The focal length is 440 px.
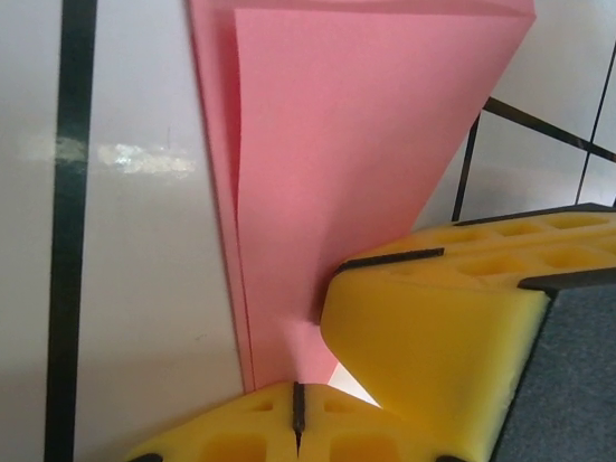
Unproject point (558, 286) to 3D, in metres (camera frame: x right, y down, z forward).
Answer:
(0.036, 0.008, 0.063)

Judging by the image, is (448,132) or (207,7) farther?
(448,132)

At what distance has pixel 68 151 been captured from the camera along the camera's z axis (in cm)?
5.6

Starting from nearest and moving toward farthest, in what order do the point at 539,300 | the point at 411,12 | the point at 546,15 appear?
1. the point at 539,300
2. the point at 411,12
3. the point at 546,15

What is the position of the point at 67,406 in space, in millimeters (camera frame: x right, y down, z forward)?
(-35, 26, 62)

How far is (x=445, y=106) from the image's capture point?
0.11 m

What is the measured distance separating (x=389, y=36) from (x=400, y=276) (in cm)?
4.8

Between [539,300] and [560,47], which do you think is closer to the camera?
[539,300]

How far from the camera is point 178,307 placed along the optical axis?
7.1cm

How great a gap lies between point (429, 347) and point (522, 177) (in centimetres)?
10.0

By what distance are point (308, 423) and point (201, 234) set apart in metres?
0.04

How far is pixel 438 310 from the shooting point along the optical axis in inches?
2.83

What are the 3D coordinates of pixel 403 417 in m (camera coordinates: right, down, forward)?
(0.017, 0.033, 0.077)

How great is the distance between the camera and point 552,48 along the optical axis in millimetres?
145

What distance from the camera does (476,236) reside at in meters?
0.10

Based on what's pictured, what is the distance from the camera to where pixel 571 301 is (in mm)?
63

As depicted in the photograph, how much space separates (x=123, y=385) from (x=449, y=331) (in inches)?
2.05

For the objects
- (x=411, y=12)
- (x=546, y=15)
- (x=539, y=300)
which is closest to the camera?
(x=539, y=300)

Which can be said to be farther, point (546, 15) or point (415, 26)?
point (546, 15)

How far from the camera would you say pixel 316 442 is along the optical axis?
66 mm

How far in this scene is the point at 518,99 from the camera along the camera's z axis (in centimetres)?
13.6

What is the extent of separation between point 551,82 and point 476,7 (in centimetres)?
5.7
